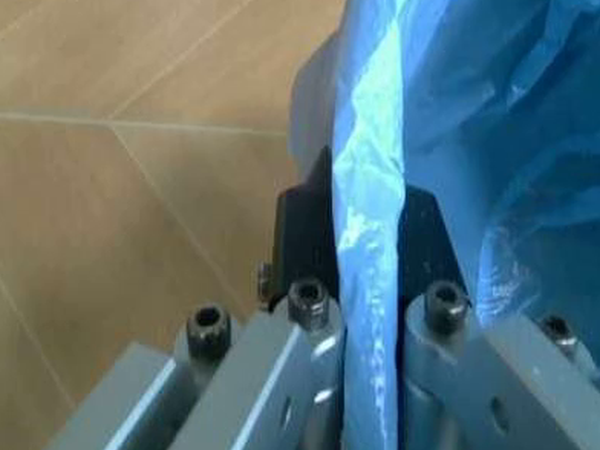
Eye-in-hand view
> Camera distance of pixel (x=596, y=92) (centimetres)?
20.1 centimetres
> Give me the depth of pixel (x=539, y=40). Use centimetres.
19.1 centimetres
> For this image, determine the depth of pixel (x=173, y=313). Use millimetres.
442 millimetres
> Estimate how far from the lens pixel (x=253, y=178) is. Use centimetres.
49.2 centimetres
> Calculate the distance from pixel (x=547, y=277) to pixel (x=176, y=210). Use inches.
12.9 inches
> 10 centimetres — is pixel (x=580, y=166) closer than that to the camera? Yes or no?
no
